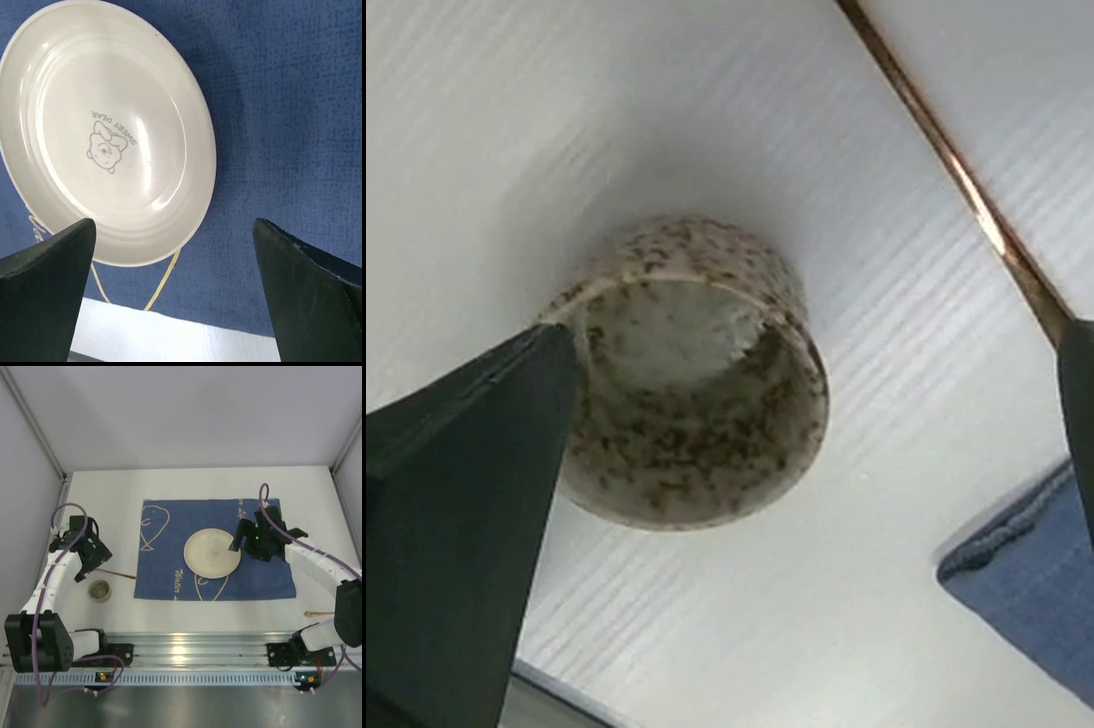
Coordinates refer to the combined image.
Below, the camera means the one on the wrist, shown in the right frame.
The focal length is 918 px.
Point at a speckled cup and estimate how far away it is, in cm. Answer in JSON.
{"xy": [690, 397], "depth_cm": 24.7}
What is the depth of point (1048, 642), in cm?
28.7
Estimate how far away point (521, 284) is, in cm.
23.7
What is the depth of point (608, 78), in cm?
21.6
